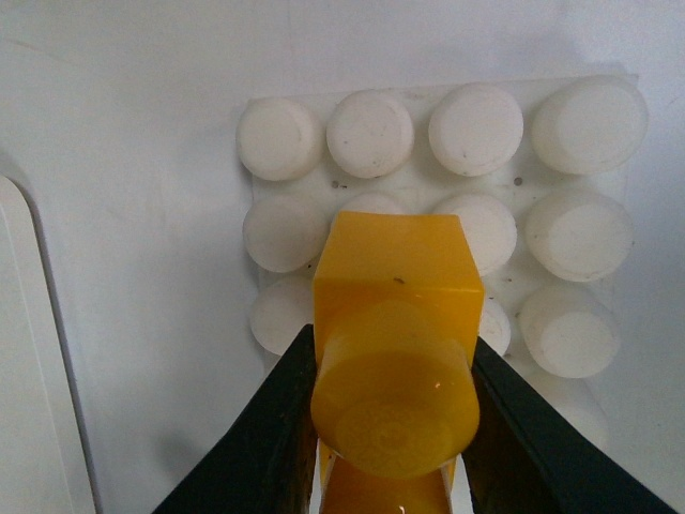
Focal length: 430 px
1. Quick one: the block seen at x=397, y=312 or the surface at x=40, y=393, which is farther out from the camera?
surface at x=40, y=393
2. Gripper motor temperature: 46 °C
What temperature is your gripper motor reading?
46 °C
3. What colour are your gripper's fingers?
Black
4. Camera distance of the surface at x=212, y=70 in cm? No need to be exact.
15
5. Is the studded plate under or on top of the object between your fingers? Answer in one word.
Under
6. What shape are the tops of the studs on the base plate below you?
The tops of the studs are round.
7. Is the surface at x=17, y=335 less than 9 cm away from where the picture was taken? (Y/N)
N
